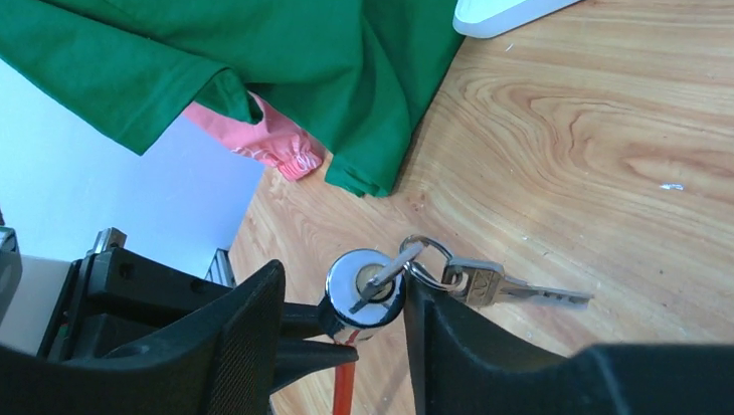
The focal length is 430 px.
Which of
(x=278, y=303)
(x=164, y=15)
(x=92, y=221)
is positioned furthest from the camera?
(x=92, y=221)

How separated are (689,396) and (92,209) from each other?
0.82 meters

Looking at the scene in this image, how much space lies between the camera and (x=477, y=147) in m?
0.32

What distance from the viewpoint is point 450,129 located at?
349 mm

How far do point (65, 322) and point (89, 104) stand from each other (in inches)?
6.88

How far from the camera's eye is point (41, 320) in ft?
0.55

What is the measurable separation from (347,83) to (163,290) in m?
0.22

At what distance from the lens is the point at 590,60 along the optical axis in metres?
0.26

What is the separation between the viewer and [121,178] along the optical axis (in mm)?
695

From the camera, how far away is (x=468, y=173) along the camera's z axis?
0.32 meters

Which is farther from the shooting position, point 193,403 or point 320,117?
point 320,117

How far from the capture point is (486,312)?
268 mm

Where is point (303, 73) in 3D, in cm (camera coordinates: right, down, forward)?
(-5.1, -10.6, 34.5)

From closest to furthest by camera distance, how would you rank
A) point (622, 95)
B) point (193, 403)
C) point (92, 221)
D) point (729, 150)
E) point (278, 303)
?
point (193, 403) < point (278, 303) < point (729, 150) < point (622, 95) < point (92, 221)

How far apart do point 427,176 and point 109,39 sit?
24.7cm

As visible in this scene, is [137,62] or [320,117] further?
[320,117]

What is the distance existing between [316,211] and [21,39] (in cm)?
30.9

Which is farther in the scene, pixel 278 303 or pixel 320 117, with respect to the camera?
pixel 320 117

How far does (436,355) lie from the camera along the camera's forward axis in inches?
3.40

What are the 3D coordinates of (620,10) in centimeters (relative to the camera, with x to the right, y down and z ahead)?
(14.8, -11.5, 25.4)

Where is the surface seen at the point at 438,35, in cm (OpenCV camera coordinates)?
(6.0, -14.4, 36.4)

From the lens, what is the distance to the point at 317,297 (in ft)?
1.46

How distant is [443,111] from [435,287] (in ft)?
0.90
